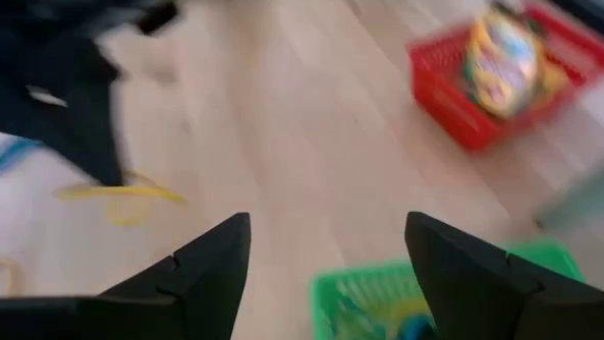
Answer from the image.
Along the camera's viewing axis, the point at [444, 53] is 320 mm out.
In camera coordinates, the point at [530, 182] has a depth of 288 mm.
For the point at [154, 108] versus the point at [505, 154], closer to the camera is the point at [505, 154].
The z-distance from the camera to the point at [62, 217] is 291 mm.
